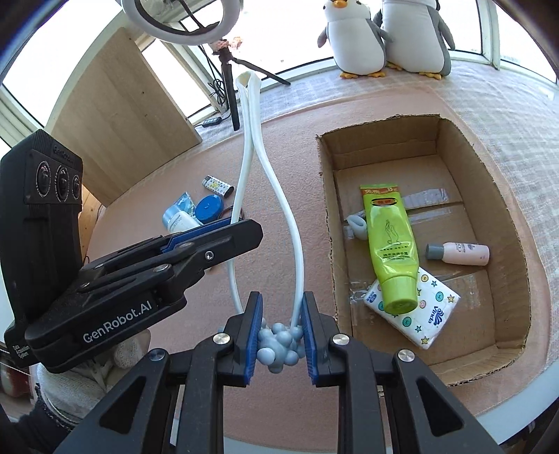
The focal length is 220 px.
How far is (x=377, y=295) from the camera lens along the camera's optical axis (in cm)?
16.1

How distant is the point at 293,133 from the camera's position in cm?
34.0

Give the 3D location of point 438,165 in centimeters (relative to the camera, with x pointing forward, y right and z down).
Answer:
(20.6, 20.0, -9.8)

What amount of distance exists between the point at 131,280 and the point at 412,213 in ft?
0.814

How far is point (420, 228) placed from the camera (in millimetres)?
195

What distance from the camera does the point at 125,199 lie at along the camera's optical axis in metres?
0.573

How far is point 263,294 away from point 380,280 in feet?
0.450

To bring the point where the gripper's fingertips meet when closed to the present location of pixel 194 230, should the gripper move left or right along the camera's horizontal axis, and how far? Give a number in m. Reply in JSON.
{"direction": "left", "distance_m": 0.058}

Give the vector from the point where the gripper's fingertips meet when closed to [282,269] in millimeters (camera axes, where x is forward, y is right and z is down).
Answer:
(117, 1, -5)

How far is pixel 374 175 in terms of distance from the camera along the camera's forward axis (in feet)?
0.789

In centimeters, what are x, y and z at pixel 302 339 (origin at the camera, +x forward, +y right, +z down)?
(11.1, 1.2, 5.4)

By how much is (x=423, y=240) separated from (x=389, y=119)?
0.139 m

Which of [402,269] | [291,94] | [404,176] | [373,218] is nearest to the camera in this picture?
[402,269]

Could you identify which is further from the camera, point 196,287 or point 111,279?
point 196,287

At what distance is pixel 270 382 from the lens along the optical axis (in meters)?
0.196

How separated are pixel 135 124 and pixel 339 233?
566mm

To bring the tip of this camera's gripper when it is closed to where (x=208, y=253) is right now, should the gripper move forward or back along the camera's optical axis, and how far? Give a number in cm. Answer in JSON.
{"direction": "back", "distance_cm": 2.4}

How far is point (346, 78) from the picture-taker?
1.218 ft

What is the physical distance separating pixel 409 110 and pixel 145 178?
0.696 metres

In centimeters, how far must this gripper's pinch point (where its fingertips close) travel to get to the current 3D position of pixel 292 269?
11.3

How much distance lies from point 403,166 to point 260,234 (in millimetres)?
212

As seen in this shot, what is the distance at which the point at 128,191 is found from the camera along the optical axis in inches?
23.14

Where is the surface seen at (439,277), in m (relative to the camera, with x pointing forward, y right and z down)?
(0.167, 0.156, 0.034)

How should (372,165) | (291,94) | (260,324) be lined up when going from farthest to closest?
1. (291,94)
2. (372,165)
3. (260,324)

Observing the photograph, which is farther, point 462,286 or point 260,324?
point 462,286

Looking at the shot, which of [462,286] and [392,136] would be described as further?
[392,136]

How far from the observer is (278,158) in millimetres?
327
